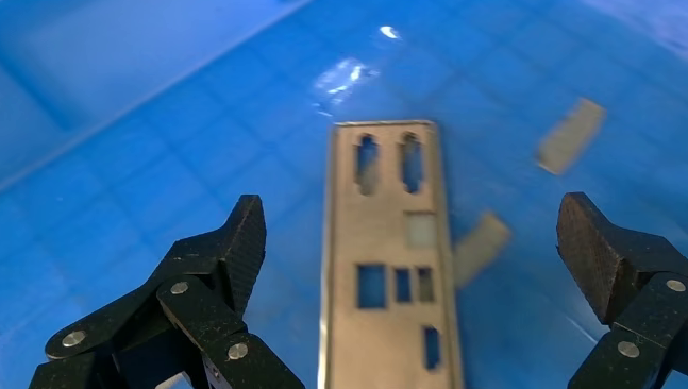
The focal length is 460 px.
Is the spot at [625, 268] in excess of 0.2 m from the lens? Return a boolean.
false
